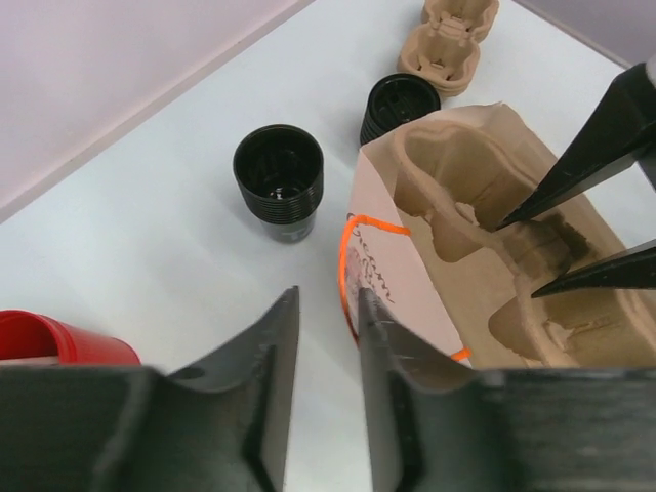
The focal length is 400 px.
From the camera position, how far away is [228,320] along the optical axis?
0.481 m

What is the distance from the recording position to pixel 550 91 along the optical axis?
0.618 m

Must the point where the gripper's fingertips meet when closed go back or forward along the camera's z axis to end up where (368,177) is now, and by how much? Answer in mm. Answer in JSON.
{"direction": "forward", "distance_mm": 123}

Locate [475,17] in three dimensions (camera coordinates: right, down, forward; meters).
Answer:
(0.224, -0.362, 0.621)

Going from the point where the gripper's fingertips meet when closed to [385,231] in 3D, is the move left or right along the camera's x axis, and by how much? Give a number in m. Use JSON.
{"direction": "right", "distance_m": 0.036}

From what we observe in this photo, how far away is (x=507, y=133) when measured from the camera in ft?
0.888

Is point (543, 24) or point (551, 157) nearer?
point (551, 157)

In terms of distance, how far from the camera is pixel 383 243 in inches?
10.00

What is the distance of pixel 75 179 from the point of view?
54.5 cm

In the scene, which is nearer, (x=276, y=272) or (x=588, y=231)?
(x=588, y=231)

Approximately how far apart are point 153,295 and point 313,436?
0.832 ft

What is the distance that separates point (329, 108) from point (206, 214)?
0.241 m

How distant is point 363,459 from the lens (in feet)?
1.409

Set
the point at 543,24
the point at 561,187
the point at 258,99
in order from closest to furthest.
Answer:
the point at 561,187 → the point at 258,99 → the point at 543,24

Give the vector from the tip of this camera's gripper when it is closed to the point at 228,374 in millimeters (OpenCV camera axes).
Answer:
(-17, 5, -78)

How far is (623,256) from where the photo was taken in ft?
0.628

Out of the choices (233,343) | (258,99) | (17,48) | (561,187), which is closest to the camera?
(233,343)

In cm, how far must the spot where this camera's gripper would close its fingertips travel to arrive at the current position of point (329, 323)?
34.0

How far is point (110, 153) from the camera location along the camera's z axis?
561mm

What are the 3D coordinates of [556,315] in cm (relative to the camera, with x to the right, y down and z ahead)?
(14.2, 4.2, 25.2)

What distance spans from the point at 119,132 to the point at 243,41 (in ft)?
0.803

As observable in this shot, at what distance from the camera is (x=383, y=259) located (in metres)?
0.252

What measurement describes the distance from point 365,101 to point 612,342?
47.3cm

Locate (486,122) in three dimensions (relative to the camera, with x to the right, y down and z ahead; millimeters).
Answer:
(105, -86, 271)

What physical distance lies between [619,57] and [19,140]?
0.926 meters

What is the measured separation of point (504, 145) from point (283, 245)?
12.38 inches

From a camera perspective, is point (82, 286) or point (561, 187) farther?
point (82, 286)
